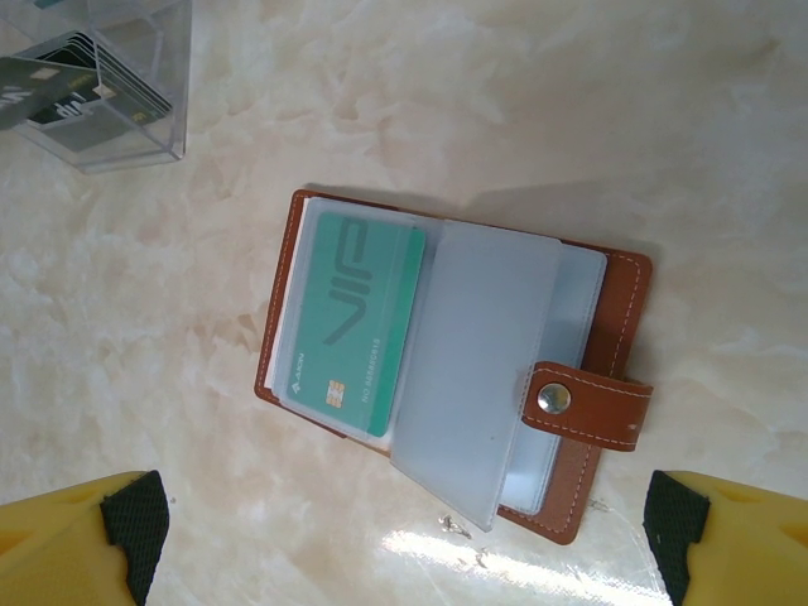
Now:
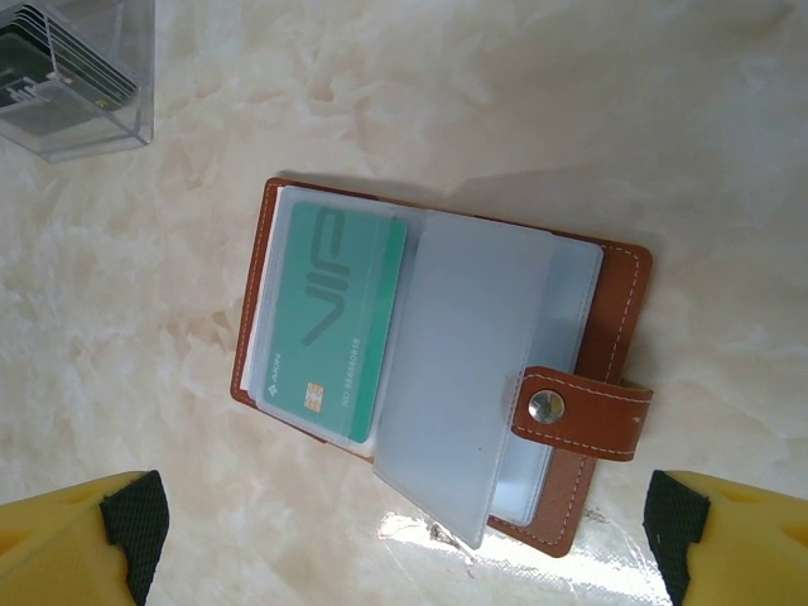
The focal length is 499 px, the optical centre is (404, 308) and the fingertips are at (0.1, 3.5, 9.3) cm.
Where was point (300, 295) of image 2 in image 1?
[324, 298]
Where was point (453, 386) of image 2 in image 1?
[468, 381]
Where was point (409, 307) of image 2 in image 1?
[427, 309]
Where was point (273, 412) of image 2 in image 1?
[295, 408]
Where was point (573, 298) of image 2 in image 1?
[579, 301]
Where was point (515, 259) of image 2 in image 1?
[526, 264]
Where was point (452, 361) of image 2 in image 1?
[467, 358]
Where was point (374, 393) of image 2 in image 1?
[392, 390]
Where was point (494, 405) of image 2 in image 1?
[505, 397]
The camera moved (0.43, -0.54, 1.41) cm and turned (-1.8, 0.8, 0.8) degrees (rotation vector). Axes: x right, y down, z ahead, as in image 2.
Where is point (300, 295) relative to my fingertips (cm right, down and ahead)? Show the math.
Same point in image 1: (324, 298)
Lens distortion: small
With the camera's turn undone = (324, 298) rotated by (1.8, -0.8, -0.8) degrees = (317, 283)
Parallax in x = 317 - 300 = 17 px
Pixels from centre = 317 - 404 = -87 px
Depth = (focal length * move right - pixels from centre * move ahead) / parallax = (499 * 0.43 - (-87) * 1.41) / 17 = (214.57 - (-122.67)) / 17 = 337.24 / 17 = 19.8 cm
Right of the camera = (x - centre x) * depth / focal length = (300 - 404) * 19.8 / 499 = -4.1 cm
Down from the camera = (y - centre y) * depth / focal length = (295 - 308) * 19.8 / 499 = -0.5 cm
Offset = (right, down, depth) - fingertips = (-4.1, -0.5, 19.8) - (0.1, 3.5, 9.3) = (-4.2, -4.0, 10.5) cm
Between the fingers? no
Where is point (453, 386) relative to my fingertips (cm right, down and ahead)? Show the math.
Same point in image 1: (468, 381)
Lens distortion: small
With the camera's turn undone = (468, 381) rotated by (1.8, -0.8, -0.8) degrees = (462, 364)
Parallax in y = 364 - 386 = -22 px
Pixels from centre = 364 - 308 = 56 px
Depth = (focal length * move down - pixels from centre * move ahead) / parallax = (499 * (-0.54) - 56 * 1.41) / (-22) = (-269.46 - 78.96) / (-22) = -348.42 / (-22) = 15.8 cm
Right of the camera = (x - centre x) * depth / focal length = (453 - 404) * 15.8 / 499 = 1.6 cm
Down from the camera = (y - centre y) * depth / focal length = (386 - 308) * 15.8 / 499 = 2.5 cm
Offset = (right, down, depth) - fingertips = (1.6, 2.5, 15.8) - (0.1, 3.5, 9.3) = (1.5, -1.0, 6.5) cm
Between the fingers? no
